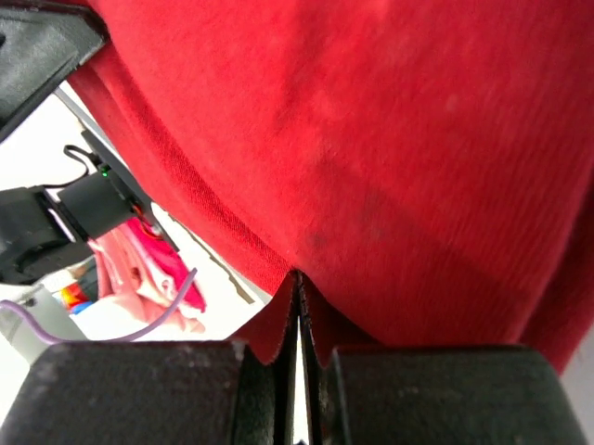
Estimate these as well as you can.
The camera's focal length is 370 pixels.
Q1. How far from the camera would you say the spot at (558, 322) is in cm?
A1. The spot at (558, 322) appears at a camera distance of 8.0 cm.

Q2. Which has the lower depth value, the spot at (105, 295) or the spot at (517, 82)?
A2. Comparing the spot at (105, 295) and the spot at (517, 82), the smaller distance from the camera belongs to the spot at (517, 82).

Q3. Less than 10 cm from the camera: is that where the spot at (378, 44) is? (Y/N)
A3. Y

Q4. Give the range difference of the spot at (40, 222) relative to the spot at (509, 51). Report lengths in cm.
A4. How much farther the spot at (40, 222) is than the spot at (509, 51) from the camera: 28.4 cm.

